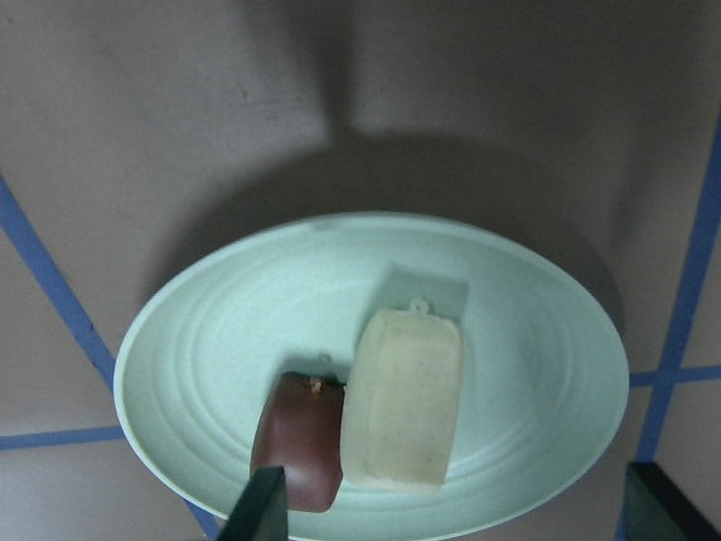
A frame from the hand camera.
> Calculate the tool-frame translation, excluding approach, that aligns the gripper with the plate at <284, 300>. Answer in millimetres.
left by 59 millimetres, then up by 39 millimetres
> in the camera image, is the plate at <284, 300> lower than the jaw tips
no
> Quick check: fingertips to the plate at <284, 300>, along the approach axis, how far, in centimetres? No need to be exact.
7 centimetres
